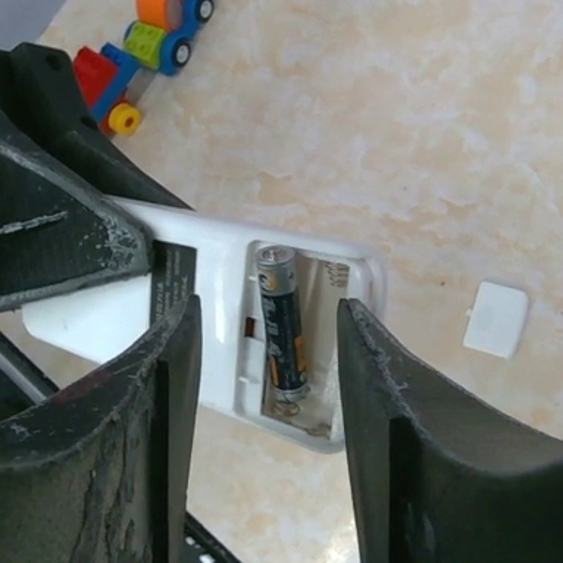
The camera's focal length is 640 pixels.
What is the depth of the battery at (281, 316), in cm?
16.2
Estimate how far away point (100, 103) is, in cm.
55.6
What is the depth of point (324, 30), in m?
0.558
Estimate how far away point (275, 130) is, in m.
0.546
